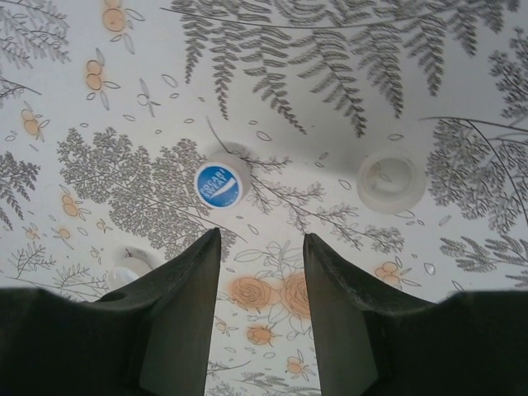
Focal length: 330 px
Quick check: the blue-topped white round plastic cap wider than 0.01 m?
Yep.
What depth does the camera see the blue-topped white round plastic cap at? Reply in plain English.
About 0.178 m.
